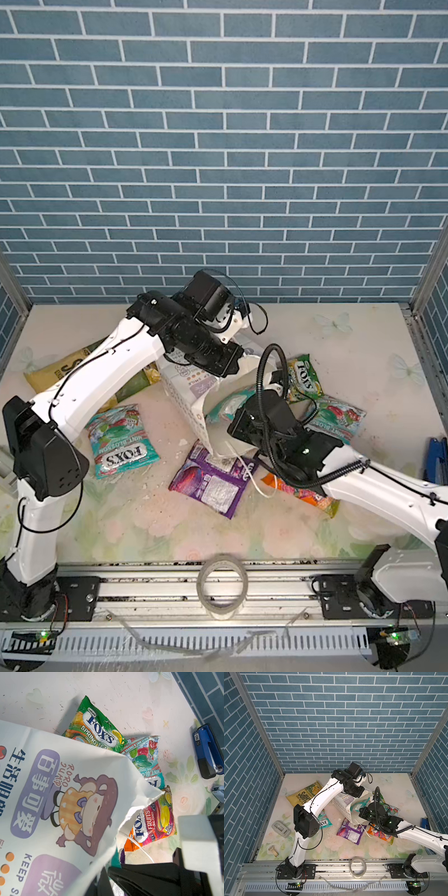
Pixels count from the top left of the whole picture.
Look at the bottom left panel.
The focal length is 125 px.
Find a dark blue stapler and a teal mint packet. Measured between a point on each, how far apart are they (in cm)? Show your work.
Dark blue stapler: at (208, 751), depth: about 39.1 cm
Teal mint packet: at (144, 757), depth: about 30.8 cm
Offset in the image plane: about 23.4 cm
Depth offset = 39.1 - 30.8 = 8.3 cm
Straight-line distance = sqrt(offset in the image plane^2 + depth offset^2) = sqrt(23.4^2 + 8.3^2) = 24.8 cm
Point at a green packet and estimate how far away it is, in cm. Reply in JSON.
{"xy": [96, 728], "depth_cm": 27.8}
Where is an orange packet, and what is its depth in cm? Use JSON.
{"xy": [153, 821], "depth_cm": 30.7}
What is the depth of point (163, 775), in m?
0.381
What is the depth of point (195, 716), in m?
0.426
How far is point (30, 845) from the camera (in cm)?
12.9
